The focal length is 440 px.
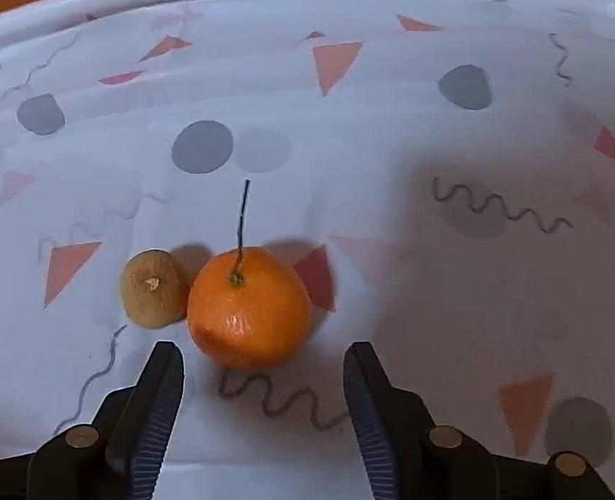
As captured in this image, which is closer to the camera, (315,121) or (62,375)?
(62,375)

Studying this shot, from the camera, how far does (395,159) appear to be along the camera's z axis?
0.199 metres

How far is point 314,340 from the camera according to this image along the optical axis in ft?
0.509

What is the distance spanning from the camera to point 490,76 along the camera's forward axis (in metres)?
0.211

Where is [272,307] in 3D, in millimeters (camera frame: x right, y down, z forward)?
(-10, 17, 131)

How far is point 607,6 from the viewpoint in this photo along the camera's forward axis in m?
0.281

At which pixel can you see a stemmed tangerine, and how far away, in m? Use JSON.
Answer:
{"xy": [249, 308], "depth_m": 0.129}

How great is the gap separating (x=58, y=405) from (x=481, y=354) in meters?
0.156

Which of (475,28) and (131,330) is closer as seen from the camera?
(131,330)

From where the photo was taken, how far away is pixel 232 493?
0.408 feet

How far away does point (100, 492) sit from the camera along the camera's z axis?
0.064m

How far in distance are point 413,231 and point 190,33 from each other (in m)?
0.197

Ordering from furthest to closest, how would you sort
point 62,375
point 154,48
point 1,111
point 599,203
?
point 154,48 > point 1,111 > point 599,203 > point 62,375

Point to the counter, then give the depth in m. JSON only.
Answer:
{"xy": [523, 280], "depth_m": 0.164}

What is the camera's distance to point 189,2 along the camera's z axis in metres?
0.274

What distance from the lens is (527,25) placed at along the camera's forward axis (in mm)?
254

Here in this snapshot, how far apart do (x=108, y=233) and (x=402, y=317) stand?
0.129 m

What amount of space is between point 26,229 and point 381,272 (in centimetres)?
16.5

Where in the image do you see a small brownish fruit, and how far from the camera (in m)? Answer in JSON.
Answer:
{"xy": [151, 288], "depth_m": 0.144}

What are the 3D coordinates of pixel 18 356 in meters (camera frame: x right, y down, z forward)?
(-0.116, 0.045, 0.147)
